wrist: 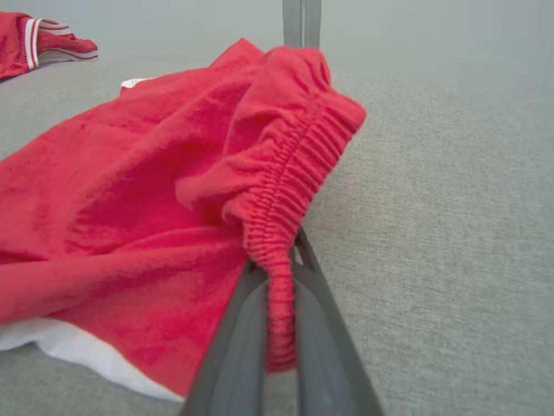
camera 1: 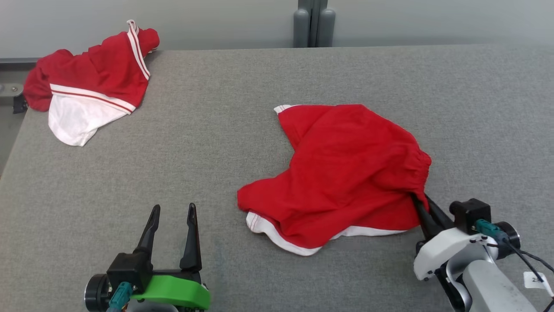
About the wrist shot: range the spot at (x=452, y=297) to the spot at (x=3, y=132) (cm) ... 37.9
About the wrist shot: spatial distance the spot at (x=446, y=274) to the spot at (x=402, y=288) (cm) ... 2.5
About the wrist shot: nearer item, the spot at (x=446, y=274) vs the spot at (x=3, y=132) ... spot at (x=446, y=274)
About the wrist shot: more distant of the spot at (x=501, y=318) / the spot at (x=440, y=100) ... spot at (x=440, y=100)
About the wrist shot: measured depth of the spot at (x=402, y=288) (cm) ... 13.6
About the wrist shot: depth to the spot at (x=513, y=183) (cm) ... 17.8
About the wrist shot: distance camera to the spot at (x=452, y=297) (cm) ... 13.2
